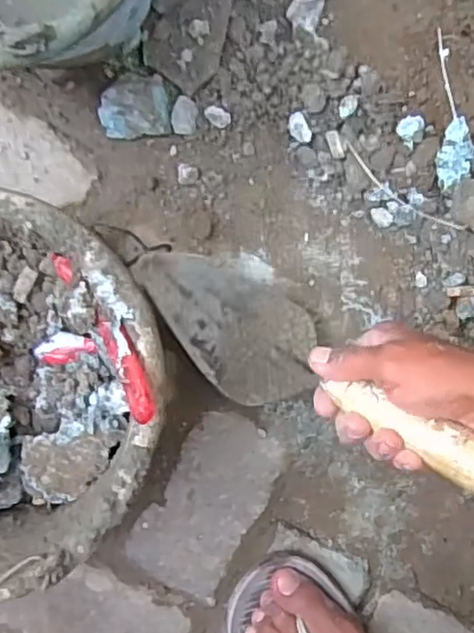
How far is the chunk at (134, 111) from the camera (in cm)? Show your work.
Endpoints: (97, 109), (171, 109)
Physical span ≈ 5.8 cm
Span in the image = 171 − 97 = 74 px
Focal length ≈ 630 px
Distance from the camera = focal length × physical span / span in the image = 630 × 5.8 / 74 = 49.4 cm
